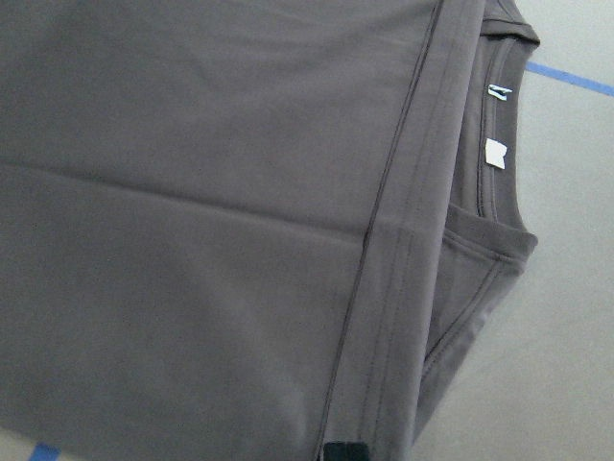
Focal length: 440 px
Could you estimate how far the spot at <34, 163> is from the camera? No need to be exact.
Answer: Around 0.23 m.
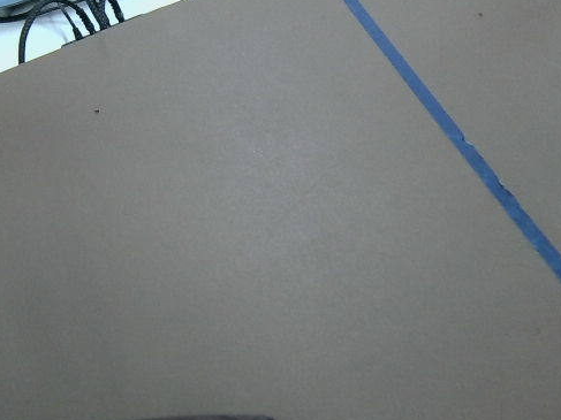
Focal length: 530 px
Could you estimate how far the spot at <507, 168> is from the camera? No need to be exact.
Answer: Around 0.35 m.
